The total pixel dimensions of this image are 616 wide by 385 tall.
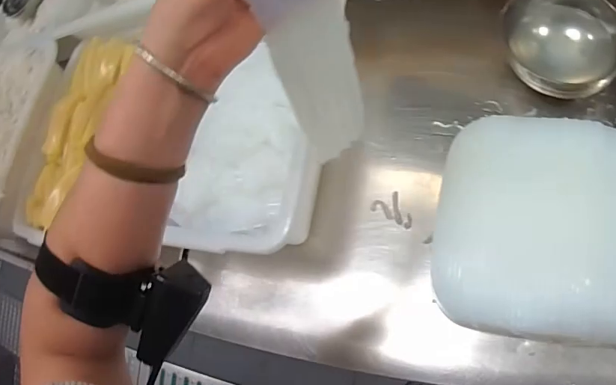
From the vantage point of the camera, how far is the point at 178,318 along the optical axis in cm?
27.6

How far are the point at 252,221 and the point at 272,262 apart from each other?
6.6cm

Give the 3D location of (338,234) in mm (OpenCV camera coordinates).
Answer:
(41, 57, 614)

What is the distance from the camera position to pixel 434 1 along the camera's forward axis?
67.3 centimetres

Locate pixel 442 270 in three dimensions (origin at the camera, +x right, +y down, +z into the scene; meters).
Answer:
(0.145, 0.085, 0.480)

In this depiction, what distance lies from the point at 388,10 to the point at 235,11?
1.541 feet

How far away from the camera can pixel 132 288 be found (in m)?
0.265

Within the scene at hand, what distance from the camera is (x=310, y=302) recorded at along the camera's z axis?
596 millimetres

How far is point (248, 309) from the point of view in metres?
0.618

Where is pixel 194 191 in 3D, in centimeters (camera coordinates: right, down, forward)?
(-15.9, -0.2, 63.0)

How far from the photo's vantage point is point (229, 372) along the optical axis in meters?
1.372

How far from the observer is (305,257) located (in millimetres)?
623

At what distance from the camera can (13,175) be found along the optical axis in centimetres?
68.3

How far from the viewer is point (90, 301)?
245 millimetres
